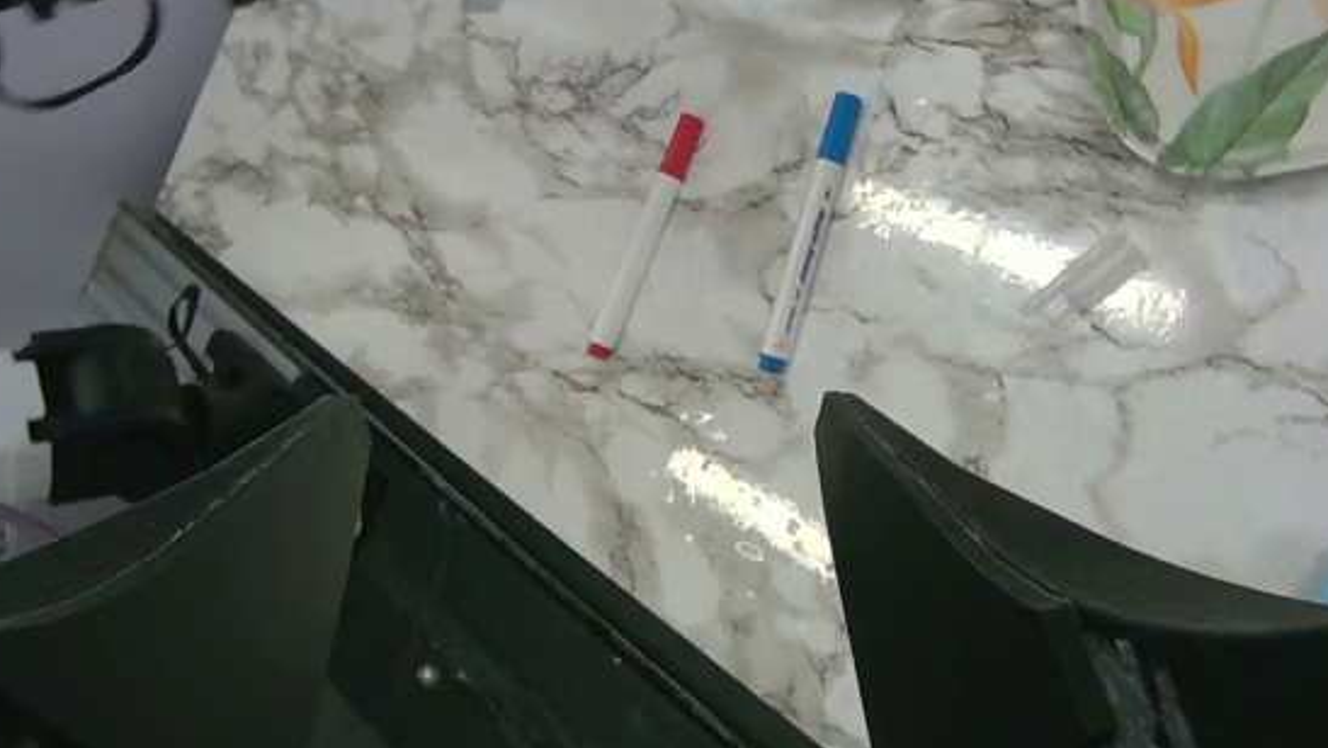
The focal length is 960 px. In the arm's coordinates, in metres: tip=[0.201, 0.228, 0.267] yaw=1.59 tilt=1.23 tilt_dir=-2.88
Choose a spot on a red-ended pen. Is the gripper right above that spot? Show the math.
Red-ended pen: pixel (688, 129)
Where the gripper would land: (998, 499)
Error right in the image ≈ -0.118 m
Error up in the image ≈ 0.174 m
Image right, in the arm's axes = (cos(yaw), sin(yaw)) = (cos(1.59), sin(1.59)) = (-0.019, 1.000)
Image up, in the arm's axes = (-sin(yaw), cos(yaw)) = (-1.000, -0.019)
Move = error right · image right + error up · image up = -0.118 · (-0.019, 1.000) + 0.174 · (-1.000, -0.019) = (-0.172, -0.121) m
Goal = tip + move = (0.201, 0.228) + (-0.172, -0.121) = (0.029, 0.107) m
Distance to move = √((-0.172)² + (-0.121)²) = 0.210 m
Lined up (within 0.02 m)? 0.210 ≥ 0.02, so no
